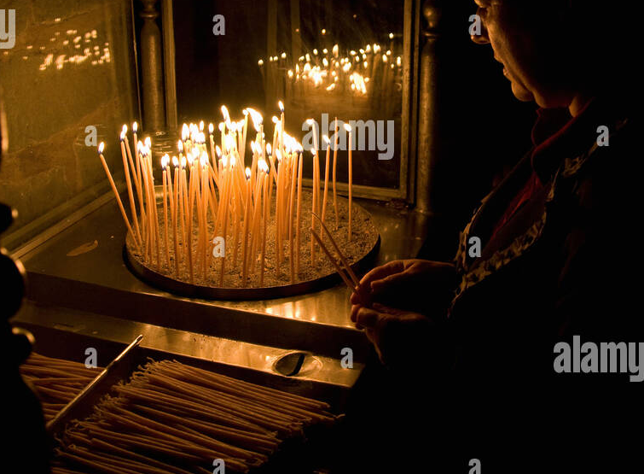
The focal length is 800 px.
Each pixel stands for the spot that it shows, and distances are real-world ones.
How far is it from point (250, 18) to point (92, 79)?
57 cm

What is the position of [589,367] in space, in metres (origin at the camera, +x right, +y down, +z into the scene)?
(0.42, 0.20, 1.26)

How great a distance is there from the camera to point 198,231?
2.36 m

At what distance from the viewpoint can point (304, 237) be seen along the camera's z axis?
2.36 metres

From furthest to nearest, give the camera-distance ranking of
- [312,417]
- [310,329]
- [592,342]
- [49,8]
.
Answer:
[49,8] → [310,329] → [312,417] → [592,342]

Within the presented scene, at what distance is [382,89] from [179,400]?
127 cm

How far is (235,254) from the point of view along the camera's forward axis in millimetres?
2228

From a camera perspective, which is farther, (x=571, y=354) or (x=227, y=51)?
(x=227, y=51)

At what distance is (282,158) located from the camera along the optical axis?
7.29 ft

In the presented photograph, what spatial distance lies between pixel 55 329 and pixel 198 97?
104 cm

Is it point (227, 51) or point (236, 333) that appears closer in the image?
point (236, 333)

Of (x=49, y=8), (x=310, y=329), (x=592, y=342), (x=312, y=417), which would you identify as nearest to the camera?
(x=592, y=342)

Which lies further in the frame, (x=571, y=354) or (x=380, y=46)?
(x=380, y=46)

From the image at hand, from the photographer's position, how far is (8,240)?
93.6 inches

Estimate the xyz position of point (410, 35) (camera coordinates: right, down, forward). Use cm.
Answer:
(27, -62, 241)

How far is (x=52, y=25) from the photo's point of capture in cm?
247

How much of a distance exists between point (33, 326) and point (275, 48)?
1167 millimetres

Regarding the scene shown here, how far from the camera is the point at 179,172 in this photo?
223 cm

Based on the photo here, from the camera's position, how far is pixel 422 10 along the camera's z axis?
7.77ft

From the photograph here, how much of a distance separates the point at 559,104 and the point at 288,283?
0.91 meters

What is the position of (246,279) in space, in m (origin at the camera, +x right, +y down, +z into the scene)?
(-0.20, 0.11, 2.13)

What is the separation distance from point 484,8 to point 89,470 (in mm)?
1130

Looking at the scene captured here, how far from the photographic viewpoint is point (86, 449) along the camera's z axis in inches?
61.2
